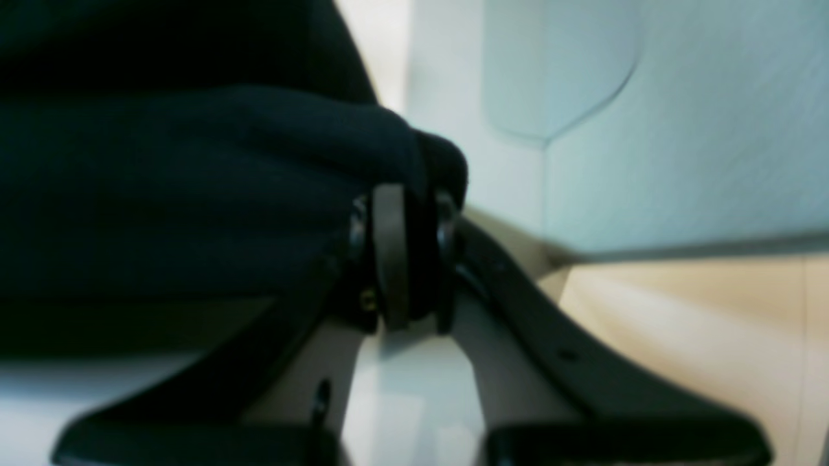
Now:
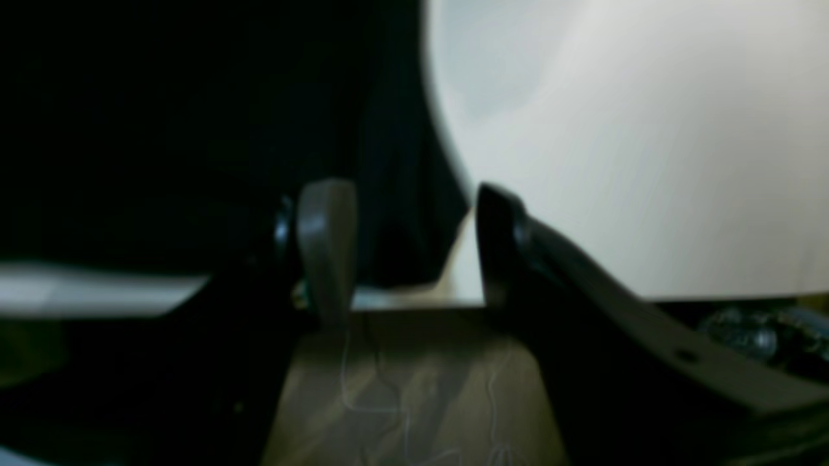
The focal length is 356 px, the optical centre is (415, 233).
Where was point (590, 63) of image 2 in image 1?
out of view
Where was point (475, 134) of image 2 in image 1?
out of view
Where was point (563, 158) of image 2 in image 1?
out of view
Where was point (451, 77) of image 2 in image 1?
out of view
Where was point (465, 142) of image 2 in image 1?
out of view
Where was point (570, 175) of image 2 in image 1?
out of view
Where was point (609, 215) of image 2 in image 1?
out of view
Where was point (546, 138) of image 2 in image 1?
out of view
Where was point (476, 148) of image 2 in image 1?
out of view
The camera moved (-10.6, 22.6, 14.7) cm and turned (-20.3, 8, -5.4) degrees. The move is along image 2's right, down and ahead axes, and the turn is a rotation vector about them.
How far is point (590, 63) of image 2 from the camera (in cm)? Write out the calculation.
Match in image 1: out of view, so can't triangulate
Depth by eye ≈ 18.2 cm
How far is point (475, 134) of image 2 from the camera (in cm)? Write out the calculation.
Match in image 1: out of view, so can't triangulate
Depth by eye ≈ 17.5 cm
